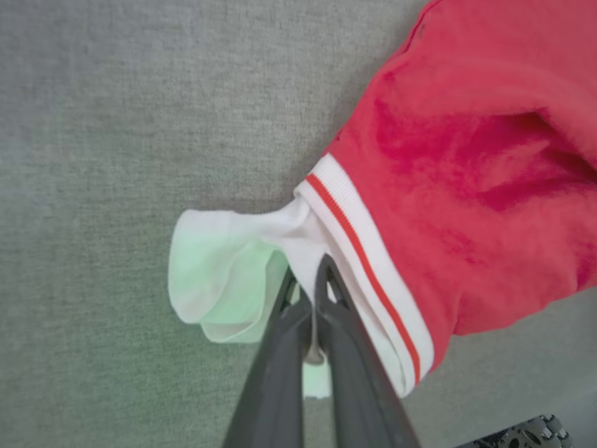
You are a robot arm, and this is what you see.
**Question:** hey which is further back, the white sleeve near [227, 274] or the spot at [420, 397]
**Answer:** the spot at [420, 397]

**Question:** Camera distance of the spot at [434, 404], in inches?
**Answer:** ~6.5 in

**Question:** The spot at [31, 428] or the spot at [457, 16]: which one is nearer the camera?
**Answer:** the spot at [31, 428]

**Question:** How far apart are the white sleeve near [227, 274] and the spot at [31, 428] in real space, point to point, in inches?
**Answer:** ~3.6 in

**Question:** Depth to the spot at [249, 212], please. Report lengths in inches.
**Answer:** ~4.8 in

